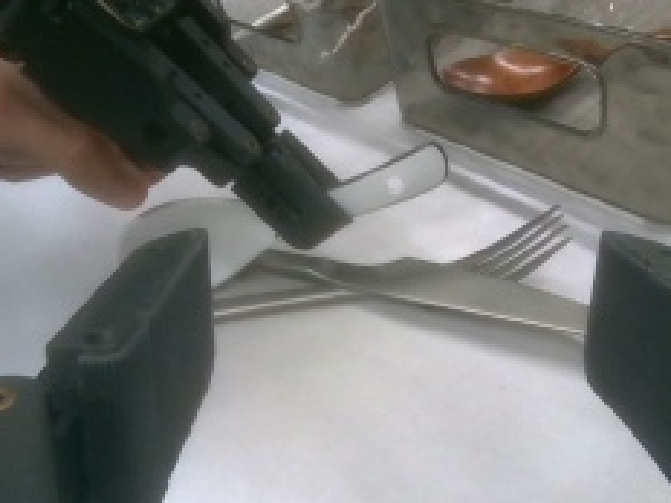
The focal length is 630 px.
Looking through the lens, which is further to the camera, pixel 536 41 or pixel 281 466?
pixel 536 41

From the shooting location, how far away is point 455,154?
0.296 m

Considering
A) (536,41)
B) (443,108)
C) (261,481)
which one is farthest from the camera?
(443,108)

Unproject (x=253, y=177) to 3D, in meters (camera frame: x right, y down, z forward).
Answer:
(-0.029, -0.026, 0.220)

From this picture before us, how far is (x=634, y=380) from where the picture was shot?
0.296 ft

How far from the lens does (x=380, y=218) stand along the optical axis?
0.276m

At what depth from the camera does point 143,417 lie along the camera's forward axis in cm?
7.0

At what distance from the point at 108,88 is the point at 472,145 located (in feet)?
0.556

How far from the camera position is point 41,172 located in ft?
0.748

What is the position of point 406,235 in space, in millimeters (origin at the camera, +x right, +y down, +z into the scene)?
(30, -7, 265)

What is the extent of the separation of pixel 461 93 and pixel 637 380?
20.3cm

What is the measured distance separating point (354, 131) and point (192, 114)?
150mm

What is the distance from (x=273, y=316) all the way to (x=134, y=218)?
0.355ft

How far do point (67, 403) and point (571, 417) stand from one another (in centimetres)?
16.4

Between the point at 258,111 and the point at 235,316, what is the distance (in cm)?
8.2

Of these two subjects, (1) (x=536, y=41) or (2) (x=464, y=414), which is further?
(1) (x=536, y=41)

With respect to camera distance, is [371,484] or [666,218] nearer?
[371,484]

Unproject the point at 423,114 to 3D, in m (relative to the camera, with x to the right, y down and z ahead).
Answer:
(0.043, -0.067, 0.304)

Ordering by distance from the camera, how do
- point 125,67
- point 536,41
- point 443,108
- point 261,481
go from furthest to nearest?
point 443,108, point 536,41, point 261,481, point 125,67

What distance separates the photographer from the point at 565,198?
10.21 inches

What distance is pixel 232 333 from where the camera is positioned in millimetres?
248

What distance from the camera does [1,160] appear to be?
0.223m

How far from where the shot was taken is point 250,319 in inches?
9.89
